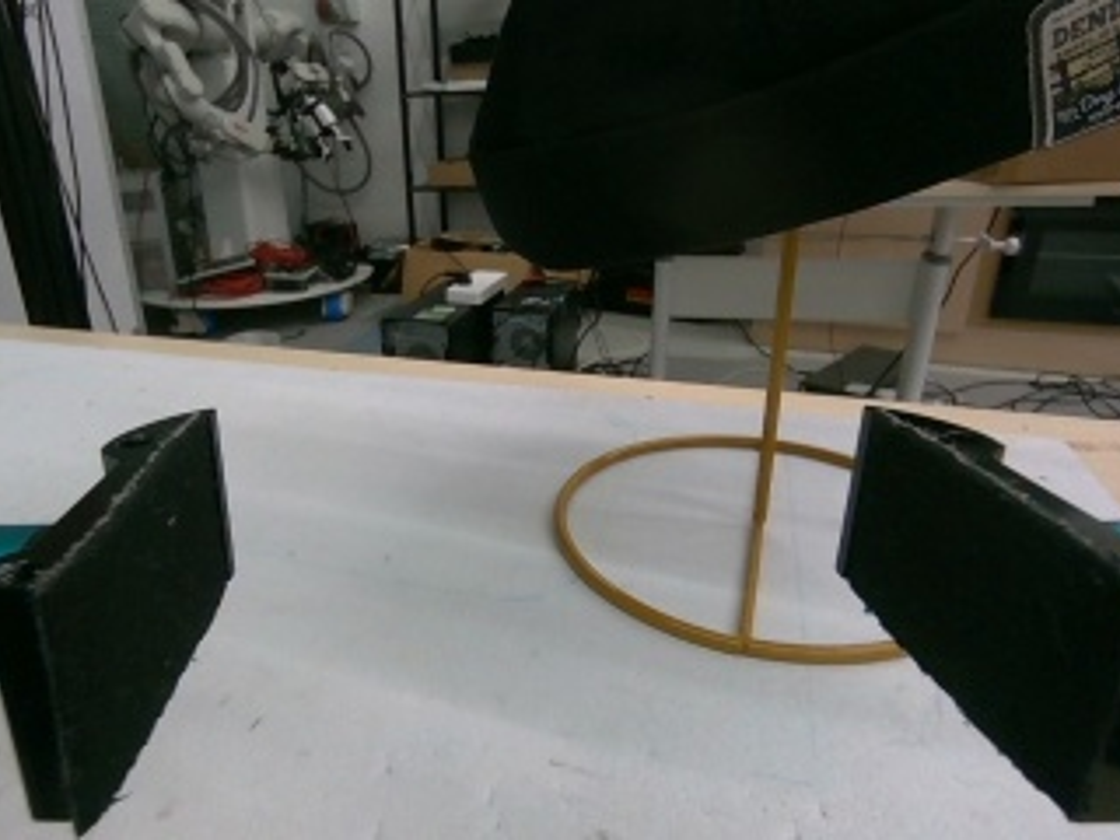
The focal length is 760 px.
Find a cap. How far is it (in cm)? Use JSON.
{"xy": [764, 113], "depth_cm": 16.8}
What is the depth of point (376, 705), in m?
0.220
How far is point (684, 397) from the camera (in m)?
0.433
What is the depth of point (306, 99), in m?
2.924
